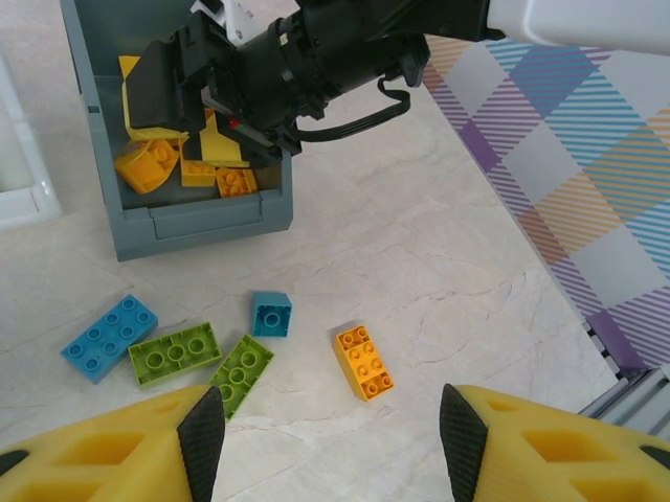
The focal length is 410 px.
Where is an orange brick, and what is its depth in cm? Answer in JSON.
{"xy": [364, 362], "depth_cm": 37.1}
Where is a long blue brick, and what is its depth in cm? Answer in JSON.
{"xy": [108, 337], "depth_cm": 31.0}
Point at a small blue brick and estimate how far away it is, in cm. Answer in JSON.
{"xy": [271, 313], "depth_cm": 35.7}
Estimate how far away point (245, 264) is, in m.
0.397
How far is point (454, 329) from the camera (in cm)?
44.4
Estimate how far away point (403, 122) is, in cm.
57.9
